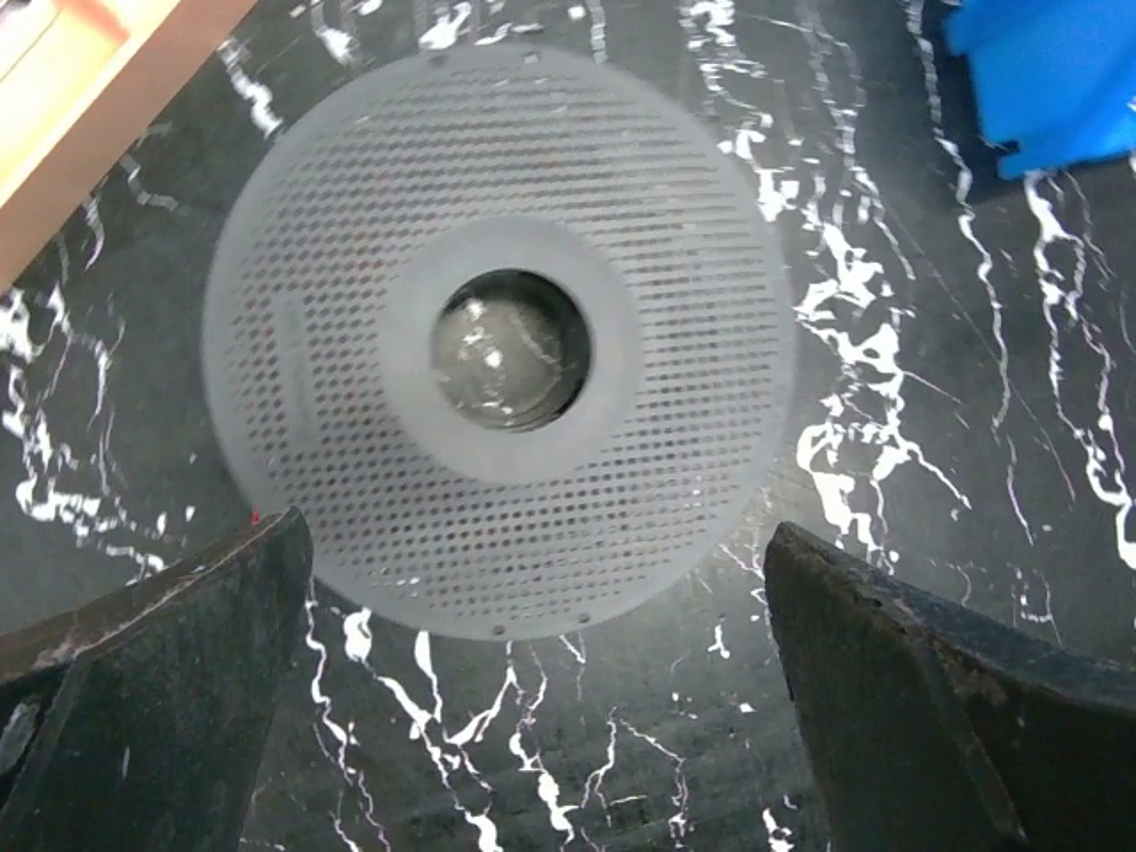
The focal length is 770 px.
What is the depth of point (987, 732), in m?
0.07
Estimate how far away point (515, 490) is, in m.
0.26
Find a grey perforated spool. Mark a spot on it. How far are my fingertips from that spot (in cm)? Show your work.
Where the fingertips would meet: pixel (531, 525), depth ≈ 14.9 cm
Grey perforated spool: pixel (492, 158), depth ≈ 25.0 cm
Ahead = object depth - fingertip depth = 25.0 - 14.9 = 10.1 cm
Right of the fingertips ≈ -1.4 cm
Down from the fingertips ≈ -10.7 cm
Total distance = √(ahead² + right² + down²) = √(10.1² + (-1.4)² + (-10.7)²) = 14.8 cm
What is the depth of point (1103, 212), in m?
0.35
